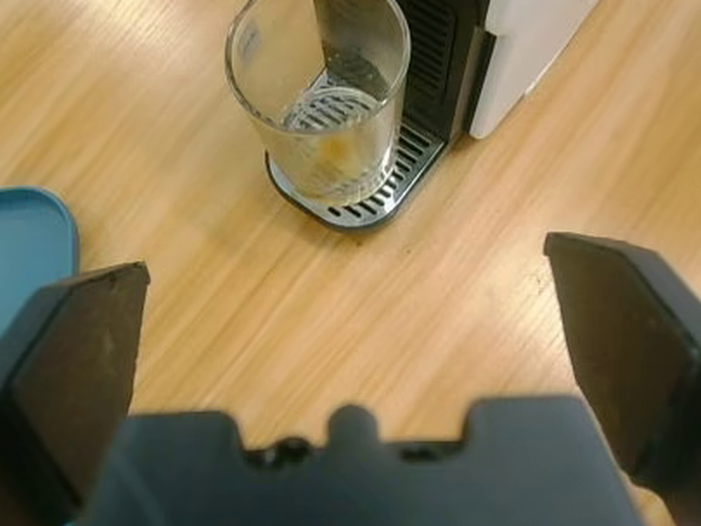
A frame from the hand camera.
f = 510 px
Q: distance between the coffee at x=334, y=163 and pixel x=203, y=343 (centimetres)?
~13.2 cm
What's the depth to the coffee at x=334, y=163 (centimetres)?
~22.8 cm
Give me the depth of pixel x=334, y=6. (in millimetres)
~233 mm
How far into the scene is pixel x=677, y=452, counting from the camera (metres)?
~0.078 m
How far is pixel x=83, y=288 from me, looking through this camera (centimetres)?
~9.3 cm
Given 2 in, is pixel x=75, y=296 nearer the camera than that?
nope
